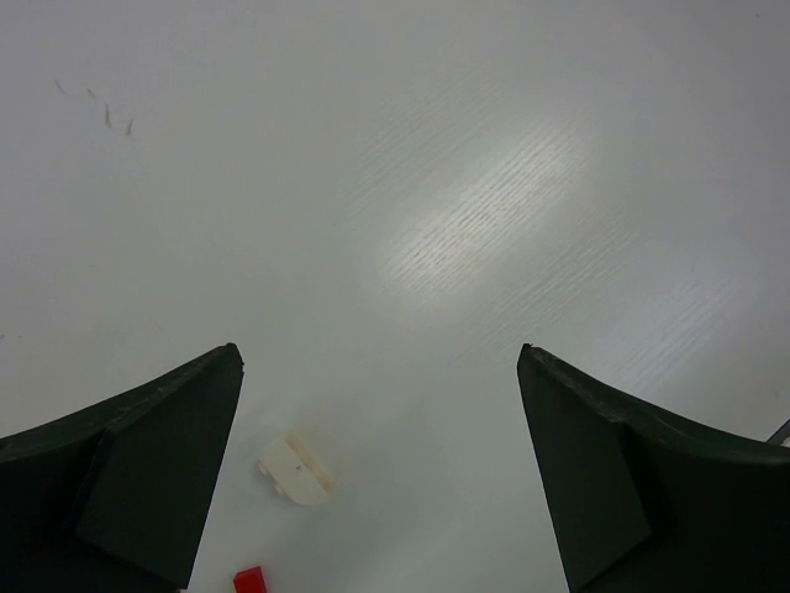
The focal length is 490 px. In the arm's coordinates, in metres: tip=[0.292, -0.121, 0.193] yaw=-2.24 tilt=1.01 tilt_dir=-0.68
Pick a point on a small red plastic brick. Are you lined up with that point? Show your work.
Small red plastic brick: at (253, 575)
Going straight down, the gripper lands at: (384, 361)
Offset right in the picture ~ -0.086 m
Offset up in the picture ~ -0.138 m
Picture right, in the arm's axes = (cos(yaw), sin(yaw)) = (cos(-2.24), sin(-2.24)) = (-0.620, -0.784)
Picture up, in the arm's axes = (-sin(yaw), cos(yaw)) = (0.784, -0.620)
Move = offset right * picture right + offset up * picture up = -0.086 * (-0.620, -0.784) + (-0.138) * (0.784, -0.620) = (-0.055, 0.153) m
Goal = tip + move = (0.292, -0.121) + (-0.055, 0.153) = (0.237, 0.032) m
Length of the move = sqrt((-0.055)**2 + 0.153**2) = 0.163 m
Lined up (within 0.02 m)? 0.163 >= 0.02, so no
